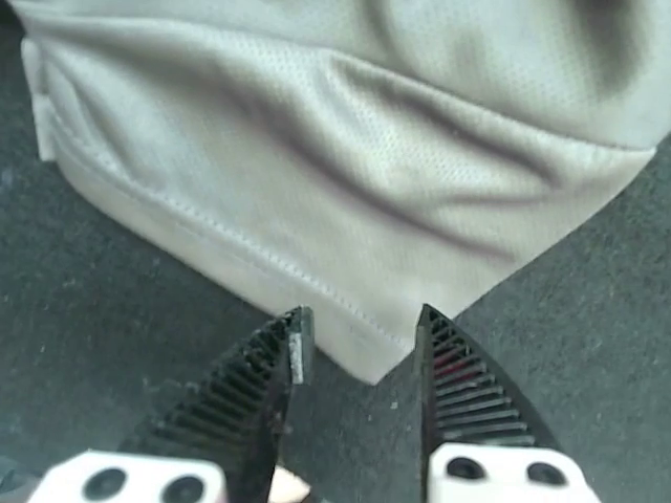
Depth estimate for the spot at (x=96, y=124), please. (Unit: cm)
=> That's 13.5 centimetres.
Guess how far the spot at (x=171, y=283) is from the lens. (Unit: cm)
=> The camera is 15.7 centimetres from the spot at (x=171, y=283).
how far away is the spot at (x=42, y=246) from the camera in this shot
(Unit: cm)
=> I'd estimate 15.5 centimetres.
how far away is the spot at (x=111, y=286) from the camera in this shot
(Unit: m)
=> Somewhere near 0.160 metres.
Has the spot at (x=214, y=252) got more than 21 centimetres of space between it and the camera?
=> No
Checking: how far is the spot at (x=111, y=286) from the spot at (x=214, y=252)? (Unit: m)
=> Around 0.045 metres.
